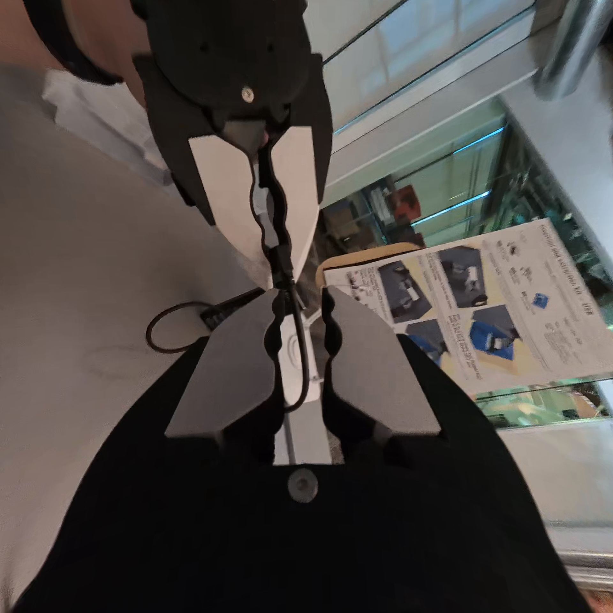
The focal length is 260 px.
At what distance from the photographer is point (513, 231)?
493 millimetres

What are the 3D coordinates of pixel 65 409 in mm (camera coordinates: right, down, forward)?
(-215, 92, 230)

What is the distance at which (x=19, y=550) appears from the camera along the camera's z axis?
7.29 inches

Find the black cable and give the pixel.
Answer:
[300,331]

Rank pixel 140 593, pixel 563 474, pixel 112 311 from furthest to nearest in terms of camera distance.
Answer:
pixel 563 474 > pixel 112 311 > pixel 140 593

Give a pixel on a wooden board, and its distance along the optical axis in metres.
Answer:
[481,298], 0.474 metres

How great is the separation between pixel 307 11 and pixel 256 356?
3.202 meters

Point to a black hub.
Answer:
[217,315]

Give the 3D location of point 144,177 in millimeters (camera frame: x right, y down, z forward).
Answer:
(-244, -194, 387)

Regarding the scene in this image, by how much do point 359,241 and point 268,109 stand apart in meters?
4.369

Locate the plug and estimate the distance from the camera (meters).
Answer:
[282,258], 0.149 meters

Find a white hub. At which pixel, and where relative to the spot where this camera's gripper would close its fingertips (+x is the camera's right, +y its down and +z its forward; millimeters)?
[293, 361], offset (-28, 133, 440)

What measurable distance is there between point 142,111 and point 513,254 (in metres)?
0.629

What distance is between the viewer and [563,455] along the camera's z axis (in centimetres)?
287.6

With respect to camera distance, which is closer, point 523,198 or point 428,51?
point 428,51

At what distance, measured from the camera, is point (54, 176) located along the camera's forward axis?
281 mm

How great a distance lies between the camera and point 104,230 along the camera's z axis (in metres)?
0.310

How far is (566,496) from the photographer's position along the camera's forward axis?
9.232 ft

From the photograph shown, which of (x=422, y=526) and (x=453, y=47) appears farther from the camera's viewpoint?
(x=453, y=47)

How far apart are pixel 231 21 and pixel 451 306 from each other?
0.494 meters

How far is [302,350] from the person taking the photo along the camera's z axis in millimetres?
166

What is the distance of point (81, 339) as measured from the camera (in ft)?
0.841
